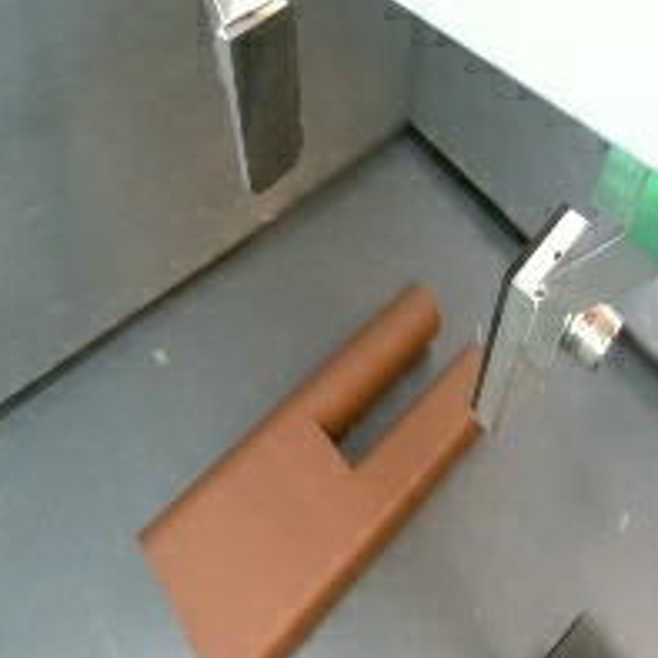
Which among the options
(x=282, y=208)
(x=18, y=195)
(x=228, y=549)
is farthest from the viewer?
(x=282, y=208)

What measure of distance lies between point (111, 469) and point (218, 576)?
7.5 centimetres

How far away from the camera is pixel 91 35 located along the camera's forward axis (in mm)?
244

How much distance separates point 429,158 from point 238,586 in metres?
0.23

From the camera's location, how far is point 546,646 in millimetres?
196

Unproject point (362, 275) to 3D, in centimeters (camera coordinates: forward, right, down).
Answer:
(28.3, 1.8, -2.1)

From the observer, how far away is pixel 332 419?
8.69 inches

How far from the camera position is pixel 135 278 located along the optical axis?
258 mm

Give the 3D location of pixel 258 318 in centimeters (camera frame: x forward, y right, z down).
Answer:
(26.9, -3.6, -0.4)

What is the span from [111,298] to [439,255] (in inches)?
6.72

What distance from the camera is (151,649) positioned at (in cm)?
19.5

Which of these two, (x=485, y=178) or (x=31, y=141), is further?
(x=485, y=178)

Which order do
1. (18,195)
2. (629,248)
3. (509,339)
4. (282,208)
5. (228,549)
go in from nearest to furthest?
(629,248) → (509,339) → (228,549) → (18,195) → (282,208)

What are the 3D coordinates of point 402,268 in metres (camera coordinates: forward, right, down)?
(0.286, 0.040, -0.024)

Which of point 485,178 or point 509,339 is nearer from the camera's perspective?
point 509,339

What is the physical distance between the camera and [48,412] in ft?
0.79

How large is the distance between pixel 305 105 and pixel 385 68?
2.28 inches

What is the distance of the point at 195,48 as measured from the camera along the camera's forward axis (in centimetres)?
26.5

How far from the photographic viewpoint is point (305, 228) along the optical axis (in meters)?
0.30

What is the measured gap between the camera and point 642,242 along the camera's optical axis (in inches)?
3.49

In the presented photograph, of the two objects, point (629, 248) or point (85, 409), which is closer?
point (629, 248)

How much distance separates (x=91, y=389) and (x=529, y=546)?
0.21 metres

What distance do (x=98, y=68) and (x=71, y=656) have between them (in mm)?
190
